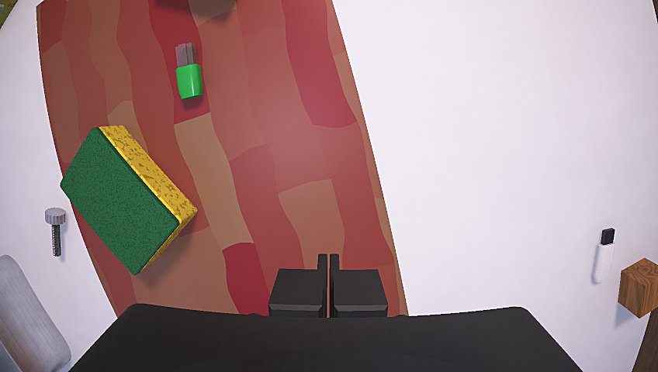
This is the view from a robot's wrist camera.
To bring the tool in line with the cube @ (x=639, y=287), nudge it right.
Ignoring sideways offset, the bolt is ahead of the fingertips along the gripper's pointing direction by 3.2 inches.
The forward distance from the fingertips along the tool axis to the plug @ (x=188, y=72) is 3.3 inches.
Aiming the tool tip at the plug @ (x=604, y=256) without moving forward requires 8.8 inches right and 1.6 inches down.
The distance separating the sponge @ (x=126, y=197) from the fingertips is 5.5 inches.
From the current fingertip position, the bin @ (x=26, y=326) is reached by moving 11.5 inches left, 4.7 inches down and 2.6 inches forward.
